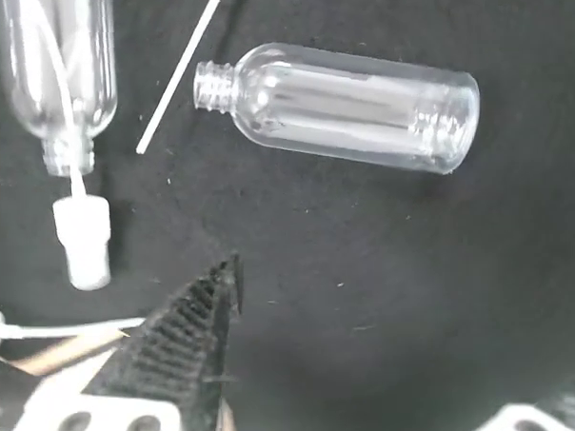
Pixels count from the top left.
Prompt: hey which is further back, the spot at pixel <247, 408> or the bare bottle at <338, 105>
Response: The spot at pixel <247, 408> is more distant.

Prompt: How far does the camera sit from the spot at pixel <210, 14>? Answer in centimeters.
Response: The depth is 18.7 cm.

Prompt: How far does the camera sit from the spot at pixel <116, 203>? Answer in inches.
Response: The camera is 8.3 in from the spot at pixel <116, 203>.

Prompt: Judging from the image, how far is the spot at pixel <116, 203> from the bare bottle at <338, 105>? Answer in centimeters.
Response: That's roughly 11.6 cm.

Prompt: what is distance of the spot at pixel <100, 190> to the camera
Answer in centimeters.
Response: Approximately 20.8 cm.

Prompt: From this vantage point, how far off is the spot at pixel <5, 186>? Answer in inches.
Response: Looks like 8.1 in.

